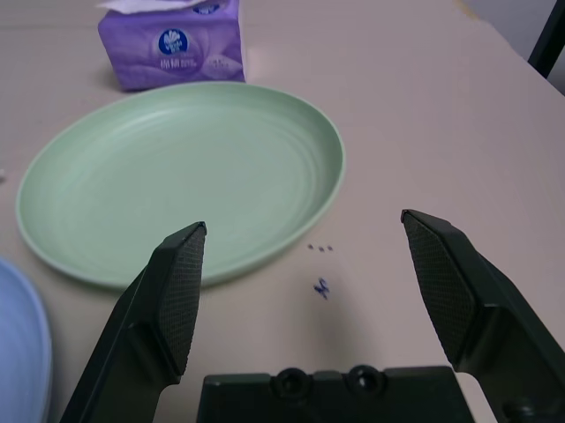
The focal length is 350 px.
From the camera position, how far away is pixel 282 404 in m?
0.058

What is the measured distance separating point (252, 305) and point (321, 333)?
3.8cm

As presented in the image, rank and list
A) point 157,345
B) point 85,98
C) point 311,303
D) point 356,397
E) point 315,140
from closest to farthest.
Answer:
point 356,397, point 157,345, point 311,303, point 315,140, point 85,98

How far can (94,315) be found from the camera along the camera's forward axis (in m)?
0.173

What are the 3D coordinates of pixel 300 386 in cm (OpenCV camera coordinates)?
(0.4, 3.1, 6.1)

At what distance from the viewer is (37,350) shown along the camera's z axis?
0.152 metres

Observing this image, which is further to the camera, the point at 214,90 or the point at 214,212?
the point at 214,90

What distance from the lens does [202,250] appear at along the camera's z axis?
123 mm

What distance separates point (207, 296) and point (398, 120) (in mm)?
220

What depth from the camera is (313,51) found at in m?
0.405

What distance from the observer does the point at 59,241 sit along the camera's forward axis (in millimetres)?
194

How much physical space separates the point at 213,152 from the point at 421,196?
15.6 cm

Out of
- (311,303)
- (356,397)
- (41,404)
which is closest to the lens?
(356,397)

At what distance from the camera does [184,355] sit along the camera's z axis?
0.095 m

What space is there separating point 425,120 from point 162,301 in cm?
28.4

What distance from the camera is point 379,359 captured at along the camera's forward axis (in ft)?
0.535

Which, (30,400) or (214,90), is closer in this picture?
(30,400)

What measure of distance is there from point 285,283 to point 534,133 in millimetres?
248

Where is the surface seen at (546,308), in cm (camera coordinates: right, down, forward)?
(14.2, 5.2, 18.2)

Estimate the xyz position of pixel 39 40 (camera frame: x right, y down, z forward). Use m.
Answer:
(-0.345, -0.247, 0.495)

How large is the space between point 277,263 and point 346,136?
0.136 m

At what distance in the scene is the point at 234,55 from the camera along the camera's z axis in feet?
1.029

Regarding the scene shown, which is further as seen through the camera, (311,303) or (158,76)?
(158,76)
